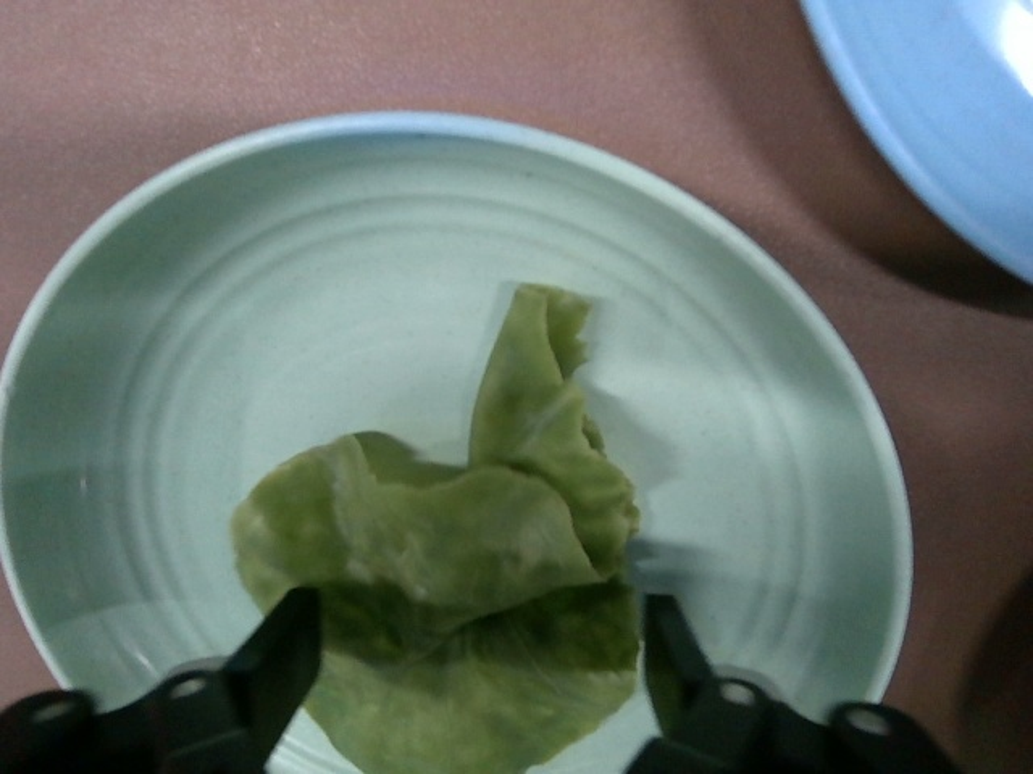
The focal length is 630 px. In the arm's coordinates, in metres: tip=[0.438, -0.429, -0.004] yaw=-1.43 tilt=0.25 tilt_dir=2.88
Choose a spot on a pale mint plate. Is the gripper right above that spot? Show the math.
Pale mint plate: at (196, 323)
Spot straight below the gripper: (482, 630)
Gap right in the picture ≈ -0.056 m
Gap up in the picture ≈ 0.085 m
Picture right, in the arm's axes = (cos(yaw), sin(yaw)) = (cos(-1.43), sin(-1.43)) = (0.140, -0.990)
Picture up, in the arm's axes = (-sin(yaw), cos(yaw)) = (0.990, 0.140)
Move = gap right · picture right + gap up · picture up = -0.056 · (0.140, -0.990) + 0.085 · (0.990, 0.140) = (0.076, 0.067) m
Goal = tip + move = (0.438, -0.429) + (0.076, 0.067) = (0.514, -0.362) m
Length of the move = √(0.076² + 0.067²) = 0.101 m
Lined up (within 0.02 m)? 0.101 ≥ 0.02, so no
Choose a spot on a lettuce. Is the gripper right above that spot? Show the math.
Lettuce: at (470, 599)
Spot straight below the gripper: (482, 630)
Gap right in the picture ≈ 0.003 m
Gap up in the picture ≈ 0.029 m
Picture right, in the arm's axes = (cos(yaw), sin(yaw)) = (cos(-1.43), sin(-1.43)) = (0.140, -0.990)
Picture up, in the arm's axes = (-sin(yaw), cos(yaw)) = (0.990, 0.140)
Move = gap right · picture right + gap up · picture up = 0.003 · (0.140, -0.990) + 0.029 · (0.990, 0.140) = (0.029, 0.001) m
Goal = tip + move = (0.438, -0.429) + (0.029, 0.001) = (0.467, -0.428) m
Length of the move = √(0.029² + 0.001²) = 0.029 m
Lined up (within 0.02 m)? 0.029 ≥ 0.02, so no
